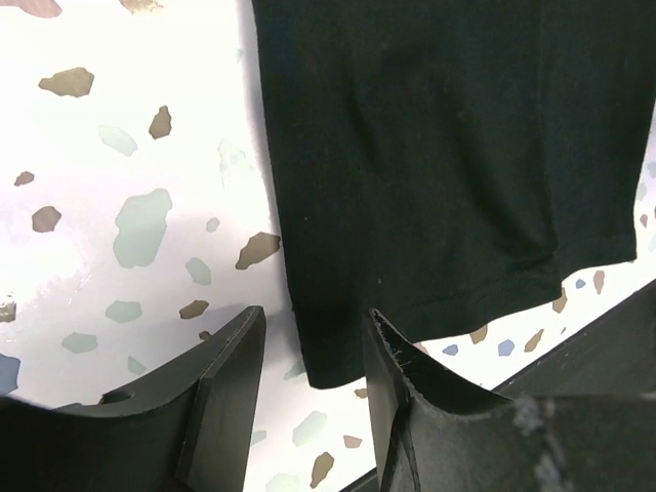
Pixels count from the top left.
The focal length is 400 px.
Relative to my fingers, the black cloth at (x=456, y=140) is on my right.
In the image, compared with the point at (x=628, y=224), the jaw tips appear lower.
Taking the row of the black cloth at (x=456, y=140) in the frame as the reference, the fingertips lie below it.
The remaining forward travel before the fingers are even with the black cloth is 2.7 inches.
